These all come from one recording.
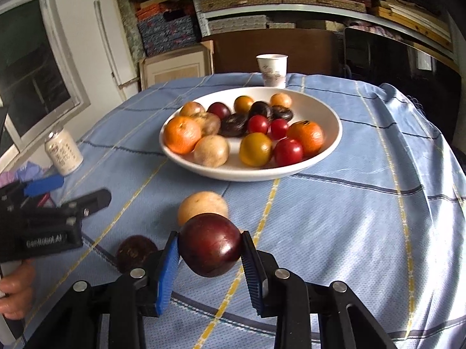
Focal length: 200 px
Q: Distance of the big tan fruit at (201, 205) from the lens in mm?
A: 168
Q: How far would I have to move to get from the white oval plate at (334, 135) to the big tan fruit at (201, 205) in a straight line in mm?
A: 179
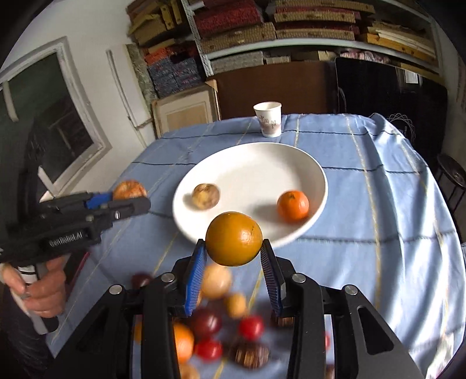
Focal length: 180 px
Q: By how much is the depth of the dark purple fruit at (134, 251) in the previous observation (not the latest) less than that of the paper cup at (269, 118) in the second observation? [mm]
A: 257
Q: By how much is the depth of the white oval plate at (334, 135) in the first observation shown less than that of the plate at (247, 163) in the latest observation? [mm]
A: 172
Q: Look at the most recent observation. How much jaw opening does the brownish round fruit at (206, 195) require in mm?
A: 47
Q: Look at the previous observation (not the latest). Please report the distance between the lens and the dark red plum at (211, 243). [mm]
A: 106
